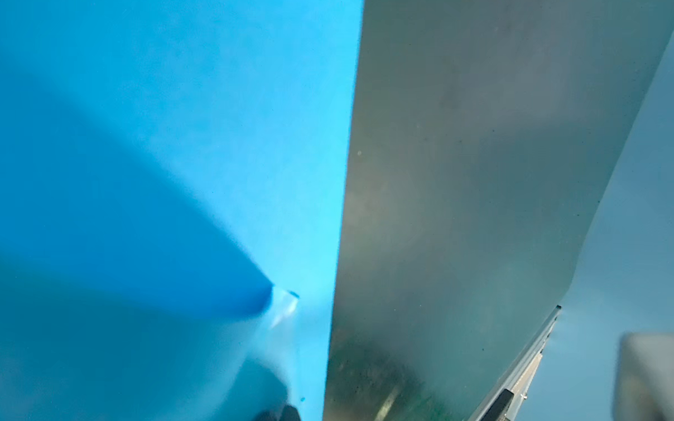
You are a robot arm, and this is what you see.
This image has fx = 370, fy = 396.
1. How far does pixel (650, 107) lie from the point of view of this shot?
0.482 m
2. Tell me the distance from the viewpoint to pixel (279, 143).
0.065 m
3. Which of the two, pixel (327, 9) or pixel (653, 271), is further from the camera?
Pixel (653, 271)
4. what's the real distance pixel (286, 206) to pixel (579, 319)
0.645 m
